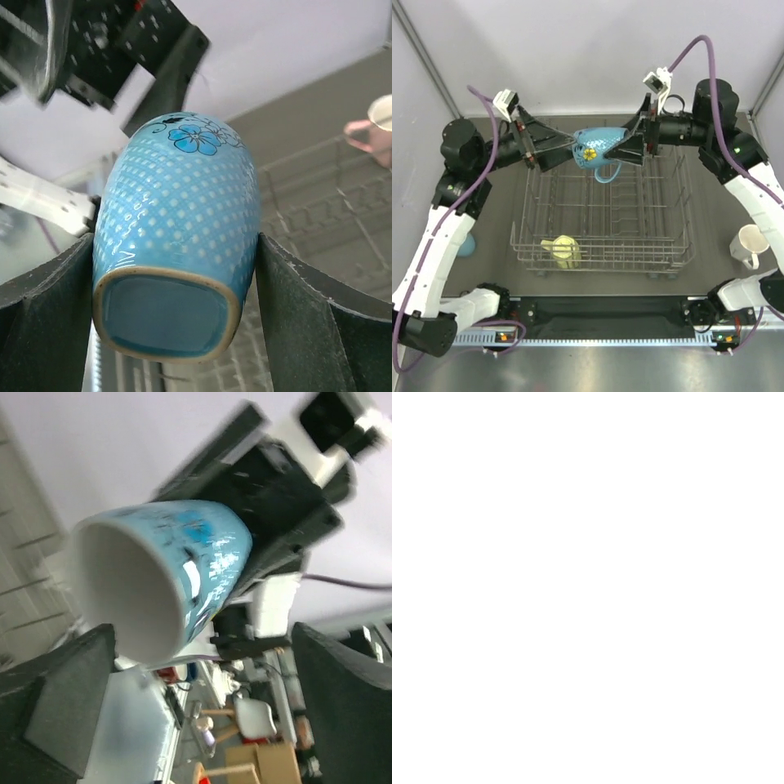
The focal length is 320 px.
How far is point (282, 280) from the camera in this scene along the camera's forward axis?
0.351ft

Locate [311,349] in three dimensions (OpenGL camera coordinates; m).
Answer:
(0.030, -0.040, -0.083)

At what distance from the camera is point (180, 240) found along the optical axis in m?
0.10

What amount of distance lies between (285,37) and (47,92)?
72.8 centimetres

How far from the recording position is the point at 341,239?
0.54 metres

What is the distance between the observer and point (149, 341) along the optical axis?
11.2cm

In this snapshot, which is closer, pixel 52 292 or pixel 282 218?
pixel 52 292

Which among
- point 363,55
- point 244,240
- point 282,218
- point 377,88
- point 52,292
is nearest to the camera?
point 52,292

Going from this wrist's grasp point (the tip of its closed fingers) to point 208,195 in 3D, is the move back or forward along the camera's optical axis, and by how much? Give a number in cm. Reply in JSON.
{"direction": "back", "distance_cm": 3.1}

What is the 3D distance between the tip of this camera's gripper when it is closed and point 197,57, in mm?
158

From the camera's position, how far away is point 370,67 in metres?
0.73

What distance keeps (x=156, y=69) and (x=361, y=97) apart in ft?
1.96

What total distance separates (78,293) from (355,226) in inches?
20.92

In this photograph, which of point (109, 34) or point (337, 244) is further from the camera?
point (337, 244)

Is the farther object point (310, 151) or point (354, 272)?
point (310, 151)

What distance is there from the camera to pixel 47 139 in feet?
2.66

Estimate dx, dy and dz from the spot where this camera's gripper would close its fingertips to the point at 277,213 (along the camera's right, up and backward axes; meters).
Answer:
(0.160, -0.012, -0.455)

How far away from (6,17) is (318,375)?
8.66 inches

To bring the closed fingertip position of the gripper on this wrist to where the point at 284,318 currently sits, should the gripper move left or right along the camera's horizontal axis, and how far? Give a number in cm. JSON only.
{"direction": "right", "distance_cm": 3.7}

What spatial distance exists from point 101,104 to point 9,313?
207 millimetres

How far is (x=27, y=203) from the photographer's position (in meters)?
0.50

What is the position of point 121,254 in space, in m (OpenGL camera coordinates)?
(-0.023, -0.019, -0.101)

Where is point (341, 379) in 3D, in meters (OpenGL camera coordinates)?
(0.032, -0.040, -0.070)

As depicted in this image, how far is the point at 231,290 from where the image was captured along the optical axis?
0.10 meters

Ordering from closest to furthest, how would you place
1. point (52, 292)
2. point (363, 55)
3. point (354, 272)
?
point (52, 292) < point (354, 272) < point (363, 55)

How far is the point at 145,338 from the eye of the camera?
11.1 cm

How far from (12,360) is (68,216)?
504mm
